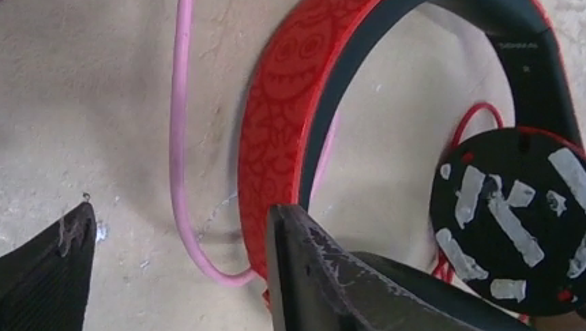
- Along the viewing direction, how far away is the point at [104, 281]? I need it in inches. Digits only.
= 7.7
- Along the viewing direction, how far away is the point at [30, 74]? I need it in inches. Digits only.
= 6.2
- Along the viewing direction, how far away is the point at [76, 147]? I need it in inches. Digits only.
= 6.9
